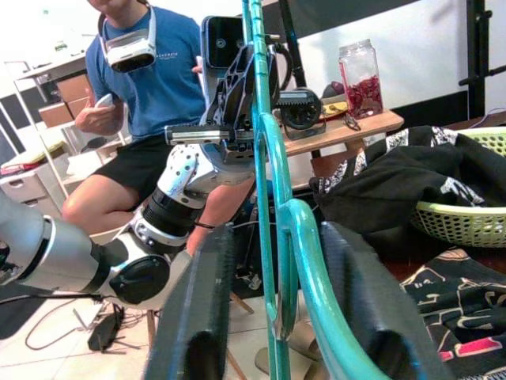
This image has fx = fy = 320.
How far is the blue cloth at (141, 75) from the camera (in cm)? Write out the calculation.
True size ≈ 34.8 cm
Opposite edges: (93, 90), (195, 59)
Size in the image = sqrt((195 - 93)^2 + (90 - 59)^2) = 107 px
Depth = focal length * true size / size in the image = 320 * 34.8 / 107 = 104.1 cm
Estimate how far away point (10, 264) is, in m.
0.26
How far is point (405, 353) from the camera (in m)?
0.06
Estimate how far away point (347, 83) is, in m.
1.11
